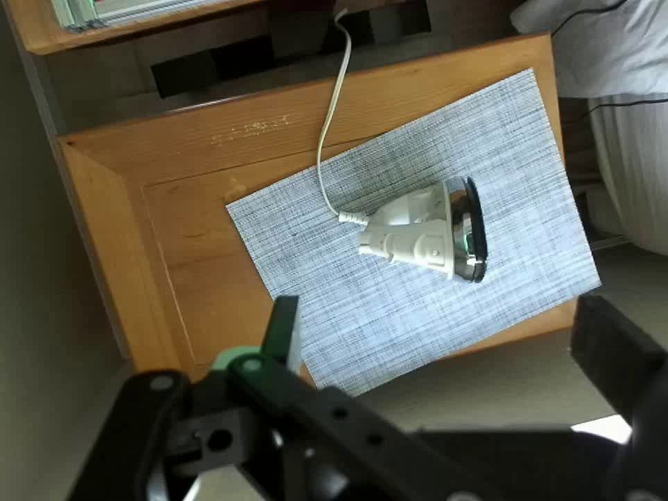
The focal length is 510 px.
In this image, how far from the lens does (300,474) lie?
0.098m

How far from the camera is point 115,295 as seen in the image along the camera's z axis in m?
0.697

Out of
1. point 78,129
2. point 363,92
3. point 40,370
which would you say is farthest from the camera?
point 78,129

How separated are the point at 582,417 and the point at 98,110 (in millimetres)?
1171

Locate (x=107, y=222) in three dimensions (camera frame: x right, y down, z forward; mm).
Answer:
(-294, -37, 669)

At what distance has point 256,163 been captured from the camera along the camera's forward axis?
67.5 centimetres

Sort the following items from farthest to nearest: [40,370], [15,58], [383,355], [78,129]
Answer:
1. [78,129]
2. [15,58]
3. [40,370]
4. [383,355]

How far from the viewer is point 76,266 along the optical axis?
3.808 feet

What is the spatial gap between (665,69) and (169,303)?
79.2 cm

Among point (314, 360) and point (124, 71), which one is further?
point (124, 71)

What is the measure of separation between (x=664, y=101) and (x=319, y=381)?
26.71 inches

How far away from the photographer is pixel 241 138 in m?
0.668

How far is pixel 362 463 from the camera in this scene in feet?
0.261

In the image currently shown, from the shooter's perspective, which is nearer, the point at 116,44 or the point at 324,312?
the point at 324,312

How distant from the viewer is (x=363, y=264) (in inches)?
27.97

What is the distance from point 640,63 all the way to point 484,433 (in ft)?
2.820

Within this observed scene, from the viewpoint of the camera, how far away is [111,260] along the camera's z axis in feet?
2.247

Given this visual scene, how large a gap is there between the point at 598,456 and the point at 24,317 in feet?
3.338

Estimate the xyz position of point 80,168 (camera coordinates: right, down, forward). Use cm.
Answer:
(-32.0, -10.4, 65.0)

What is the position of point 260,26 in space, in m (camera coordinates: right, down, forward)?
(-0.167, -0.510, 1.166)

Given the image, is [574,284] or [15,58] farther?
[15,58]

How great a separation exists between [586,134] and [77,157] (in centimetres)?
99.7

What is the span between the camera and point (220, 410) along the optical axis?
11.2cm
